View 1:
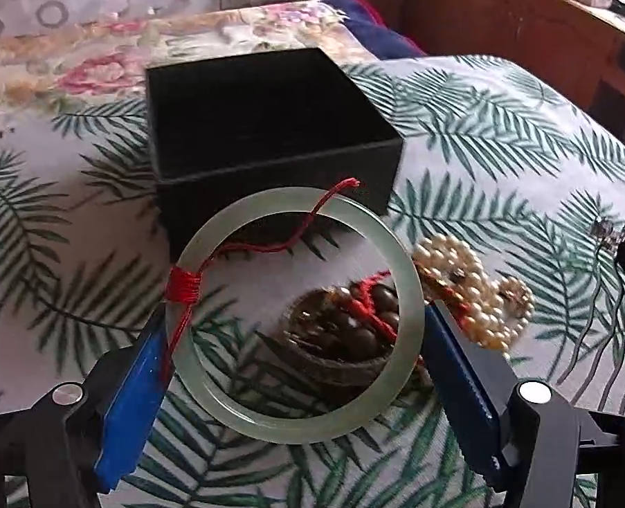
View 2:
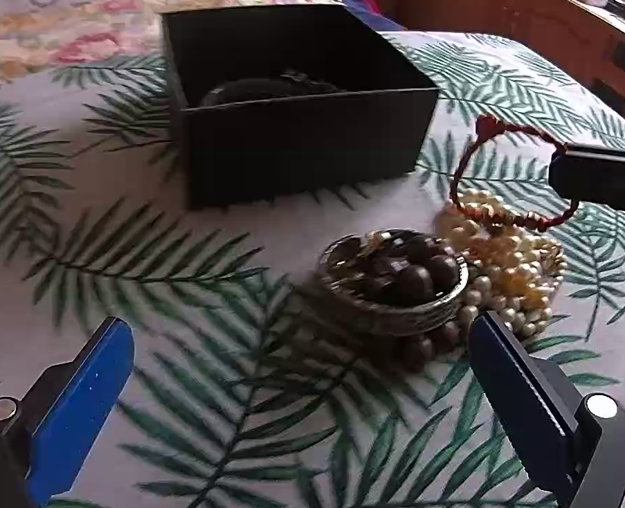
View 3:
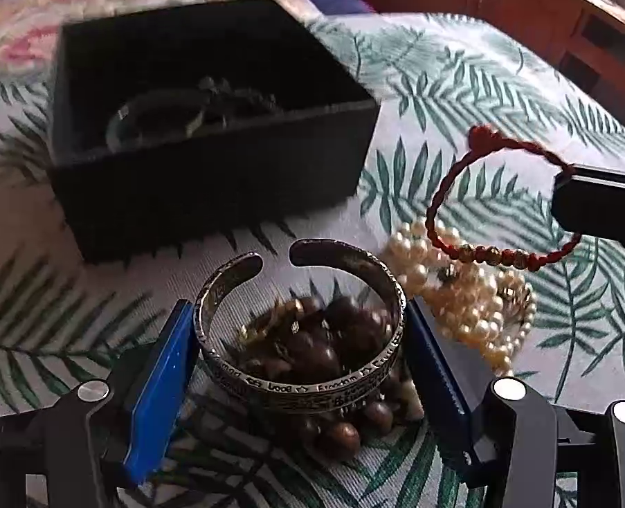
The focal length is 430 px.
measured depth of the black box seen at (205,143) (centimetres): 13.5
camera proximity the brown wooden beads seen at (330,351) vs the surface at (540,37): brown wooden beads seen at (330,351)
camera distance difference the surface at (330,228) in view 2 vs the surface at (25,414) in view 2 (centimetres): 13.6
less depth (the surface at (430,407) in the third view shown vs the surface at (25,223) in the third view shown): surface at (430,407) in the third view shown
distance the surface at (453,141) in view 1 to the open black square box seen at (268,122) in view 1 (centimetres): 14.4
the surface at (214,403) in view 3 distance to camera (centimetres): 13.8
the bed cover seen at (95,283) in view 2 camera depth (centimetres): 16.5
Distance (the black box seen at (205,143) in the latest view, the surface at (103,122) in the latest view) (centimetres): 11.2
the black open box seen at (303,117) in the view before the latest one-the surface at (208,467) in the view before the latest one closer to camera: surface at (208,467) in the view before the latest one
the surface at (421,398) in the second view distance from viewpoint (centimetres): 15.2
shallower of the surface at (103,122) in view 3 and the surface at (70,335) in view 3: surface at (70,335) in view 3
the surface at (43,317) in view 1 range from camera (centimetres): 18.7
